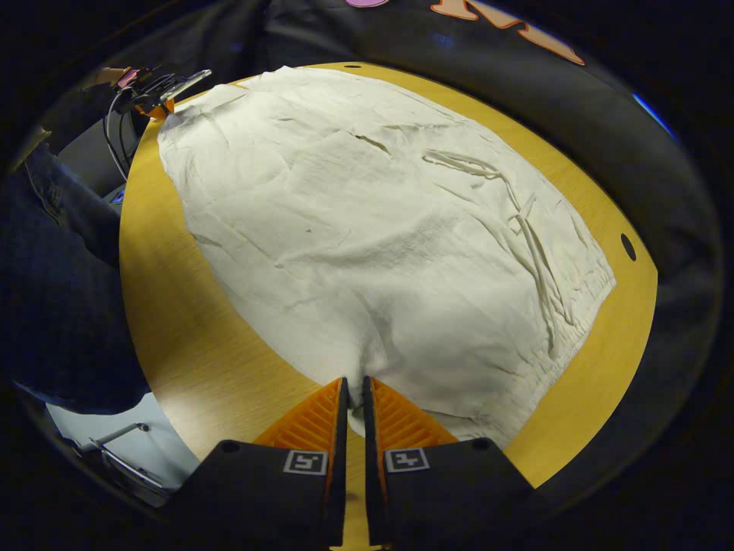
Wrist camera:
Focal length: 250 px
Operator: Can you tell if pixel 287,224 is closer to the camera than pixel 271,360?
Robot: No
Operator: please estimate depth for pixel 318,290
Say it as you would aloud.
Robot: Sixteen centimetres
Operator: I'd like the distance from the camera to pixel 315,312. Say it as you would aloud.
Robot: Fifteen centimetres
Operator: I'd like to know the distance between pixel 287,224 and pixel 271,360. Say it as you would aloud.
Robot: Eleven centimetres
